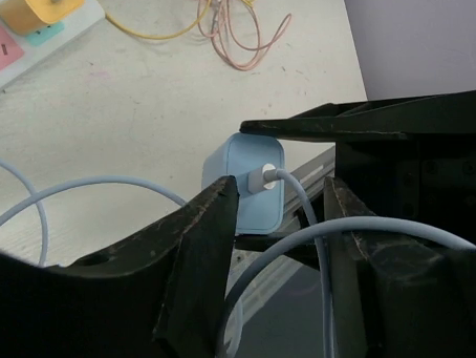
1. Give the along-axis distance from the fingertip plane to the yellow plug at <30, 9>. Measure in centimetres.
approx. 16.3 centimetres
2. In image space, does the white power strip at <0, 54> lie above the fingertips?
yes
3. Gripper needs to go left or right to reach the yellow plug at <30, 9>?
left
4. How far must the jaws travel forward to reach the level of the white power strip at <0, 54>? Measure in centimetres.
approx. 15.4 centimetres
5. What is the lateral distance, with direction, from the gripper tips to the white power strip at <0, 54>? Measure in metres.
0.211 metres left
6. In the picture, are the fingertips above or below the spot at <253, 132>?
below
